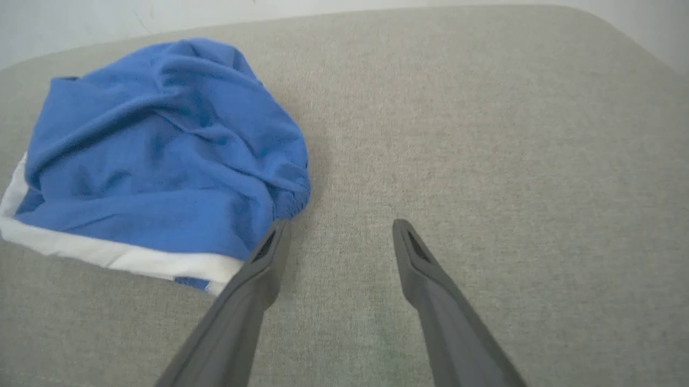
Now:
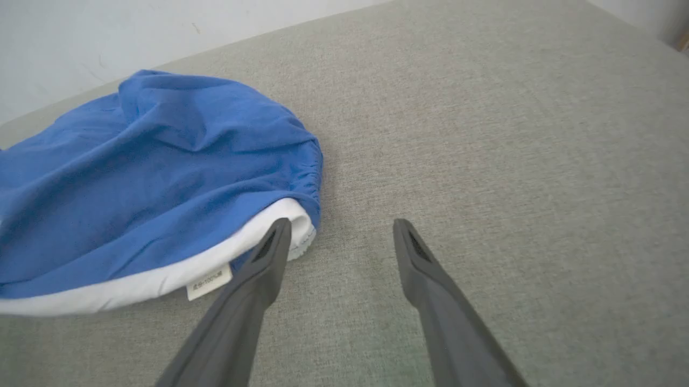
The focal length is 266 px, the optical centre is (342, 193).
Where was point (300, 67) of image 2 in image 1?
[364, 49]
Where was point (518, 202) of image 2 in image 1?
[561, 195]
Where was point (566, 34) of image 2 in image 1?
[613, 65]
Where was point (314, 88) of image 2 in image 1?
[378, 69]
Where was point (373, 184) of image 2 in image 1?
[432, 159]
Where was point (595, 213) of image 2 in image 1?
[627, 215]
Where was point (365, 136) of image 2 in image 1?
[426, 117]
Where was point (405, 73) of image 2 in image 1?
[465, 71]
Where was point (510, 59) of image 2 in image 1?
[561, 77]
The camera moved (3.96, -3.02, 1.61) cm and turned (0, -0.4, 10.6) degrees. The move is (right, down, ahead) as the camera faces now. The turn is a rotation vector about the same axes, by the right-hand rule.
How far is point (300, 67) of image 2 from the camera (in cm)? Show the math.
Match in image 1: (364, 49)
Lens distortion: small
With the camera's turn undone = (364, 49) rotated by (0, 0.4, -10.6) degrees = (339, 47)
Disparity in x = 339 - 300 = 39 px
Pixels from centre = 339 - 342 = -3 px
Depth = (focal length * move right - pixels from centre * move ahead) / disparity = (266 * 3.96 - (-3) * 1.61) / 39 = (1053.36 - (-4.83)) / 39 = 1058.19 / 39 = 27.1 cm
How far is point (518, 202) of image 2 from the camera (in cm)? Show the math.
Match in image 1: (561, 195)
Lens distortion: small
With the camera's turn undone = (561, 195) rotated by (0, 0.4, -10.6) degrees = (561, 154)
Disparity in y = 154 - 202 = -48 px
Pixels from centre = 154 - 193 = -39 px
Depth = (focal length * move down - pixels from centre * move ahead) / disparity = (266 * (-3.02) - (-39) * 1.61) / (-48) = (-803.32 - (-62.79)) / (-48) = -740.53 / (-48) = 15.4 cm
